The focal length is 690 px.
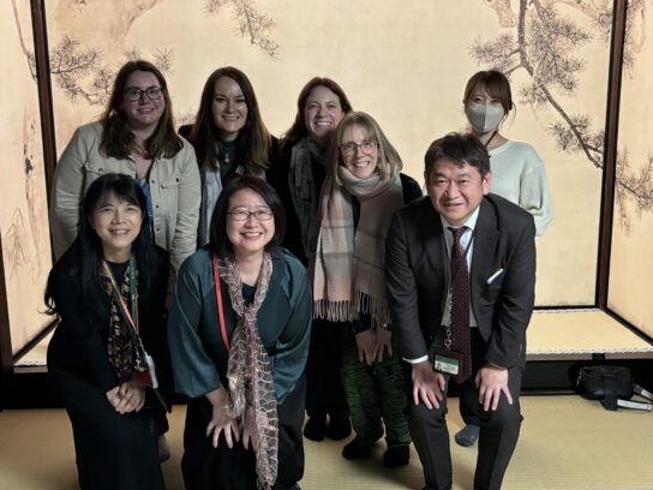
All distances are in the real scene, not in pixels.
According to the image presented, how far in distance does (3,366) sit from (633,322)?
119 inches

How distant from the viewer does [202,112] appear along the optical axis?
2.59 m

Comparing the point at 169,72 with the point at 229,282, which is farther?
the point at 169,72

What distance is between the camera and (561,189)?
3.71 metres

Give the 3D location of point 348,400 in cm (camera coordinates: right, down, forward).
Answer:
(8, 58, 258)

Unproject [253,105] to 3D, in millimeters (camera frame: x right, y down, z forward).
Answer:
(-269, -517, 2562)

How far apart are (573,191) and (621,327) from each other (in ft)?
2.47

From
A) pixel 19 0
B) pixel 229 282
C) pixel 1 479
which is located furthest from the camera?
pixel 19 0

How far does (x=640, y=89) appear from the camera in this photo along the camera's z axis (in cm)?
338

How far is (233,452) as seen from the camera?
6.97ft

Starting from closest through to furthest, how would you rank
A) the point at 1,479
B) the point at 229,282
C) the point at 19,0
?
the point at 229,282 → the point at 1,479 → the point at 19,0

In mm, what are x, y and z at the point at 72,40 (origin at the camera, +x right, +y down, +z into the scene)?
(-1256, -1013, 3435)

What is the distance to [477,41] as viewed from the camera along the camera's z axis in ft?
11.5

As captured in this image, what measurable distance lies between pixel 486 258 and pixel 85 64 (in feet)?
7.67

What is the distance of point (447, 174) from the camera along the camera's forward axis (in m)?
2.07

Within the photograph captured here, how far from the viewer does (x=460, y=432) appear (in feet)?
9.21

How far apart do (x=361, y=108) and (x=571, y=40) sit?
44.5 inches

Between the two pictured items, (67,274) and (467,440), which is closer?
(67,274)

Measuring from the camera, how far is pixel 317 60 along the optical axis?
3529 mm

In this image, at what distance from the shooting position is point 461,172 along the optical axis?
2055 mm

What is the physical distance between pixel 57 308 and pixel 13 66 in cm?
154

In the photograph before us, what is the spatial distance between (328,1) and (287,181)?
131 cm

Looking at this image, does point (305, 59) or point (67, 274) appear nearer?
point (67, 274)
